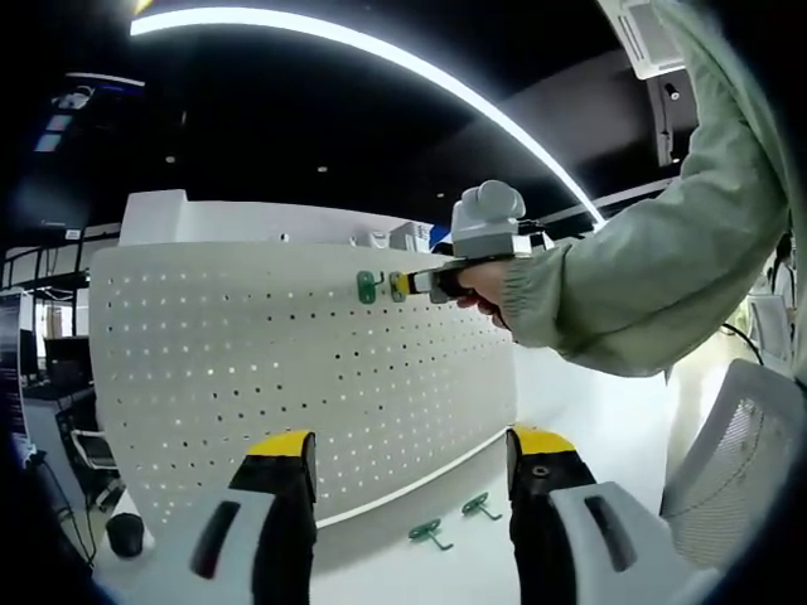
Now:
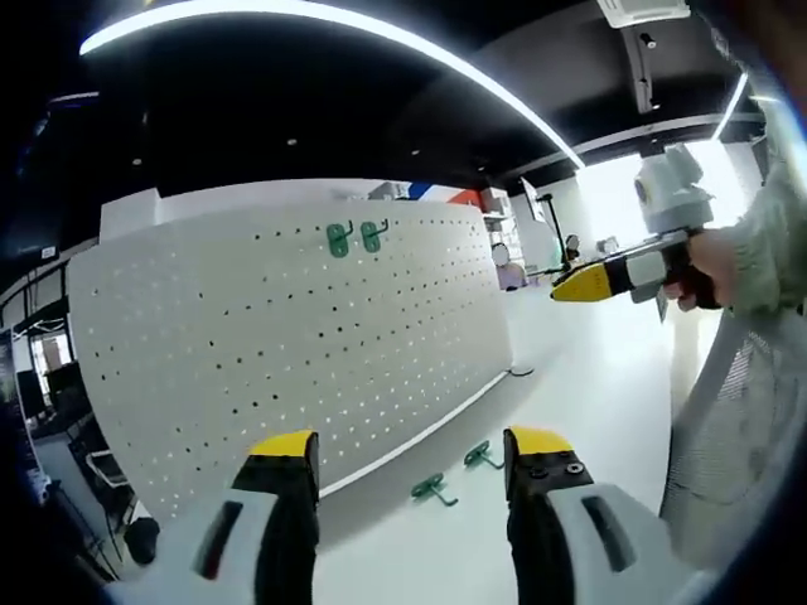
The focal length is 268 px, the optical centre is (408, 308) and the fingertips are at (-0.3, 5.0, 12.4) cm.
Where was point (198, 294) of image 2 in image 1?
[222, 319]
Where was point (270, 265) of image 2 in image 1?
[292, 300]
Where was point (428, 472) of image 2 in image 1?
[426, 517]
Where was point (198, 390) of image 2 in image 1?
[208, 411]
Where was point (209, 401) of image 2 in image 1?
[219, 423]
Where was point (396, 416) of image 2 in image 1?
[400, 461]
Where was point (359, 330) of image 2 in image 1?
[372, 374]
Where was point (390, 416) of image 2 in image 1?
[395, 460]
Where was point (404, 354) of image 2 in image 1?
[414, 402]
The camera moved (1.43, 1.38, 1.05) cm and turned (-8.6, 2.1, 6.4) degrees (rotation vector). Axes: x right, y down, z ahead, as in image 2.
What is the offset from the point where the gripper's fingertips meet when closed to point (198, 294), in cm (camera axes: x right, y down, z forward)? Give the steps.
Match in image 1: (222, 319)
Lens distortion: too large to triangulate
Depth: about 21.5 cm
Right of the camera: about -21.9 cm
Down from the camera: about -1.5 cm
Offset = (right, down, depth) - fingertips = (-21.9, -1.5, 21.5) - (-0.3, 5.0, 12.4) = (-21.6, -6.5, 9.1) cm
Between the fingers? no
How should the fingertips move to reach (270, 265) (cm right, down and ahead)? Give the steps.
Match in image 1: (292, 300)
Lens distortion: too large to triangulate
Depth: about 26.8 cm
Right of the camera: about -15.5 cm
Down from the camera: about -4.8 cm
Offset = (right, down, depth) - fingertips = (-15.5, -4.8, 26.8) - (-0.3, 5.0, 12.4) = (-15.2, -9.8, 14.4) cm
Between the fingers? no
